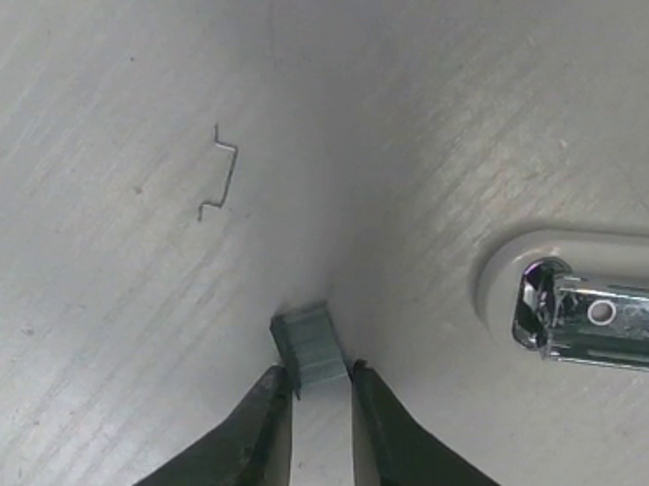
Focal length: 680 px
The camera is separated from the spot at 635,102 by 13.1 cm.
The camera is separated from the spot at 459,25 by 12.8 cm.
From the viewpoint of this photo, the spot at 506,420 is 15.1 cm away.
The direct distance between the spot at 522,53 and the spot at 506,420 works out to 7.9 cm.
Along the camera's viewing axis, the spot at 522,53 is 12.9 cm out.
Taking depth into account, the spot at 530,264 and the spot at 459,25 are 4.7 cm apart.
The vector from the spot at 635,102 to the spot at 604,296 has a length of 3.7 cm.
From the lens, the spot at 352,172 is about 13.6 cm away.
